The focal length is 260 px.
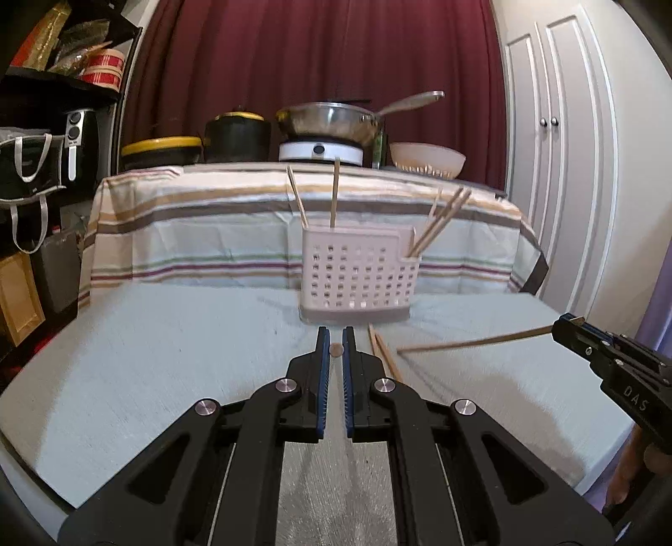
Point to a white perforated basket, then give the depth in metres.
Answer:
(357, 277), 0.376 metres

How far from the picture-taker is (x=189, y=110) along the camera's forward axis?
2.769 ft

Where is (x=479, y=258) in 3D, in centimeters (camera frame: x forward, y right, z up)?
(60.4, 37.5, 3.3)

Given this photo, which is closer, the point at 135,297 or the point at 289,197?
the point at 135,297

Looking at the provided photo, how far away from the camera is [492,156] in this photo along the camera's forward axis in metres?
0.880

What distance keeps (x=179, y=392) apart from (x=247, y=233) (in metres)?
0.395

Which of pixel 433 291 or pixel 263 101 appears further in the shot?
pixel 263 101

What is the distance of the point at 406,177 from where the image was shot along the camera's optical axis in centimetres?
62.0

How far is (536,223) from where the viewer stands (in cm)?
84.0

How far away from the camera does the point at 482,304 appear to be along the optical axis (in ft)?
1.584

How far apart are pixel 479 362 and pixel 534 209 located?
0.931 meters

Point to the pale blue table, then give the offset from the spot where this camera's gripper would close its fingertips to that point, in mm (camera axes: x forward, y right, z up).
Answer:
[168,357], offset (133, -211, -74)

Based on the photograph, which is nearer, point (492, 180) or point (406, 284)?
point (406, 284)

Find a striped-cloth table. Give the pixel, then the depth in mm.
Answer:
(210,227), 537 mm

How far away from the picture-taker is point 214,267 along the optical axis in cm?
56.8

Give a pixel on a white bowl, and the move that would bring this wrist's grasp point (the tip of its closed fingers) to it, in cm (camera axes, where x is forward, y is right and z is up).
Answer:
[426, 160], offset (48.3, 24.2, 33.0)

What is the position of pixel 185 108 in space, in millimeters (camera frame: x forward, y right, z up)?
(836, -671, 721)

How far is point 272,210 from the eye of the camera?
1.759ft

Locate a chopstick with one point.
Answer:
(335,350)

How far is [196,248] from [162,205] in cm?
14.2

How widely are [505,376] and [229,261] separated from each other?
58.3 cm

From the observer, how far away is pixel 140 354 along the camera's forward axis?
0.254 metres

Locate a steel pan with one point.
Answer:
(332, 120)
